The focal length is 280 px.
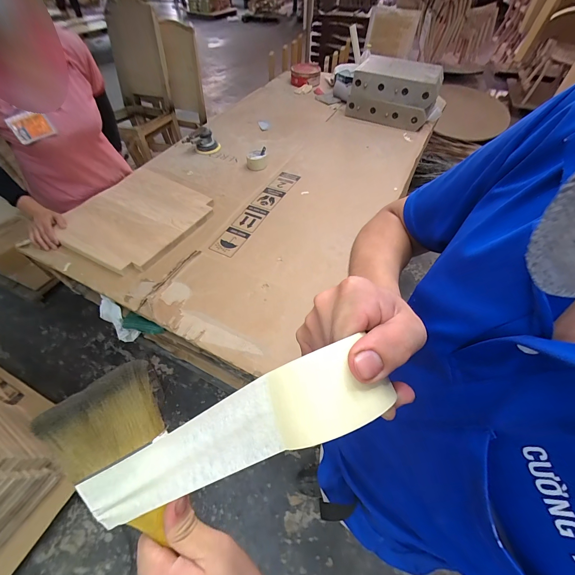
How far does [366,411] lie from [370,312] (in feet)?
0.19

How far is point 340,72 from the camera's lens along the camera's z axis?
5.256 feet

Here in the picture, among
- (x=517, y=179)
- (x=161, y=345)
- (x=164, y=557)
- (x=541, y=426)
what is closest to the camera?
(x=541, y=426)

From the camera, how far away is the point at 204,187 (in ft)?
3.47

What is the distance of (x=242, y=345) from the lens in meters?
0.68

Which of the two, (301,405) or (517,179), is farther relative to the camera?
(517,179)

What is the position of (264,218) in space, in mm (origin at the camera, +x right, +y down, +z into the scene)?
(-82, -246, 980)

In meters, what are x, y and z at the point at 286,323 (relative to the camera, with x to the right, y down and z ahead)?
(-0.002, 0.094, 0.714)

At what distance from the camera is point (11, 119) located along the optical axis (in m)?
0.78

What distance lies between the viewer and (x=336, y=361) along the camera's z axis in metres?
0.16

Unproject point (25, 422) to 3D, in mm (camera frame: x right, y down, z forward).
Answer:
(-1123, 576, 1179)

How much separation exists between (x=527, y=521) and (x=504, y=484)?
0.060 feet

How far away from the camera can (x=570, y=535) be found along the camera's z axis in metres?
0.14

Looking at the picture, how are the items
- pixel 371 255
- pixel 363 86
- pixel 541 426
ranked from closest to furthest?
pixel 541 426 < pixel 371 255 < pixel 363 86

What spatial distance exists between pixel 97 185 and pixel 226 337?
0.83 metres

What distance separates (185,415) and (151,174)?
3.792 feet

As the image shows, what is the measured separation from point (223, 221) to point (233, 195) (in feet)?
0.45

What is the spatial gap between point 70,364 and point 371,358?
1903 millimetres

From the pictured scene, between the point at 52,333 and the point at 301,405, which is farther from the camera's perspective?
the point at 52,333

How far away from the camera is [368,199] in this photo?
1035 mm

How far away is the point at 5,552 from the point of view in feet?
3.22

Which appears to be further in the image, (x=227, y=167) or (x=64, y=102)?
(x=227, y=167)

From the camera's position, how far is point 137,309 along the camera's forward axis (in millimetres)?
767
